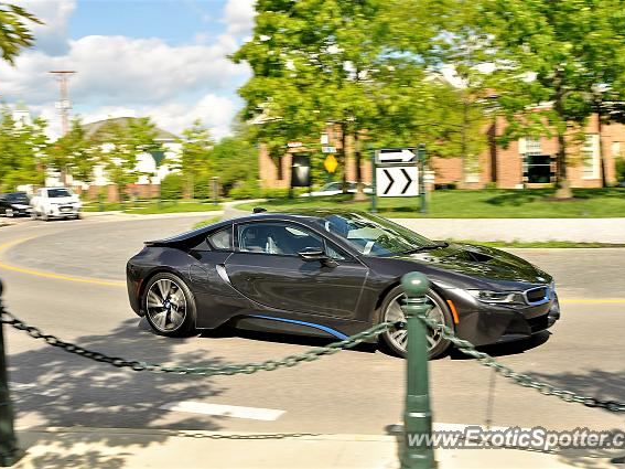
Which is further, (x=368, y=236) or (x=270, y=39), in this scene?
(x=270, y=39)

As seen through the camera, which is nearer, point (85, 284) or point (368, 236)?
point (368, 236)

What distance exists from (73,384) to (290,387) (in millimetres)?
1979

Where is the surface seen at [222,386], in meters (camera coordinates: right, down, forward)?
(-0.78, 1.32, 6.57)

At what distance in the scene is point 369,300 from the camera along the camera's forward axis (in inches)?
286

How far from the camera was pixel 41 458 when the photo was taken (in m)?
4.75

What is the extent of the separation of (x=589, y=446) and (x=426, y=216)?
51.5 feet

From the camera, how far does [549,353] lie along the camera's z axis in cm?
730

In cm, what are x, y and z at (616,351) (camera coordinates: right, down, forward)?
(295, 113, 733)

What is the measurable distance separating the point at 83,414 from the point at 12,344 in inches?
121

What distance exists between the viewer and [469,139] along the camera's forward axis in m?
35.0

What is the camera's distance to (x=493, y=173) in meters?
47.9

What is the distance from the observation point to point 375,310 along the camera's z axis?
7272 mm

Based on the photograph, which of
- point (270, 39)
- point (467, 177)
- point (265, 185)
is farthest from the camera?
point (265, 185)

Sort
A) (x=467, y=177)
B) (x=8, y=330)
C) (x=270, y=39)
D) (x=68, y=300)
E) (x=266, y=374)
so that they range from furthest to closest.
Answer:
(x=467, y=177)
(x=270, y=39)
(x=68, y=300)
(x=8, y=330)
(x=266, y=374)

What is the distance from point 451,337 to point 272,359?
331cm

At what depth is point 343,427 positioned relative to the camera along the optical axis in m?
5.39

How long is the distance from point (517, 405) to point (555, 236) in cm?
1267

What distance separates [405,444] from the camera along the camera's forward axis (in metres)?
4.21

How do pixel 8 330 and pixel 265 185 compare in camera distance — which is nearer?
pixel 8 330

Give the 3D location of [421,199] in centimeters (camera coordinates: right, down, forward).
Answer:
(320, -104, 2227)

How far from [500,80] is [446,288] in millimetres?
17253

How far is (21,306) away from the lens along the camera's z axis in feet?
37.2
